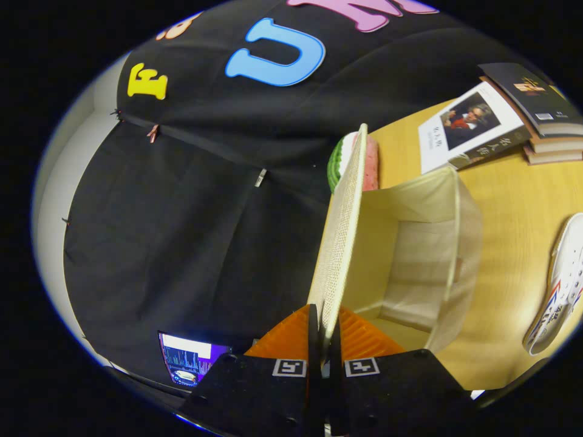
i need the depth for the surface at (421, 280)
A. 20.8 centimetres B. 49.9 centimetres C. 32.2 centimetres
C. 32.2 centimetres

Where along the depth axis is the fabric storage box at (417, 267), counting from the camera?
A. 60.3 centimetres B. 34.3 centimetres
B. 34.3 centimetres

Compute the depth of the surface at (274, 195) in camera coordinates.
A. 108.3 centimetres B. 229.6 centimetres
A. 108.3 centimetres

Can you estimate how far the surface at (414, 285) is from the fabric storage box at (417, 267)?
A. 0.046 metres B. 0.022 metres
A. 0.046 metres

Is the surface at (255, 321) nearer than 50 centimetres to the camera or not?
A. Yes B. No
B. No

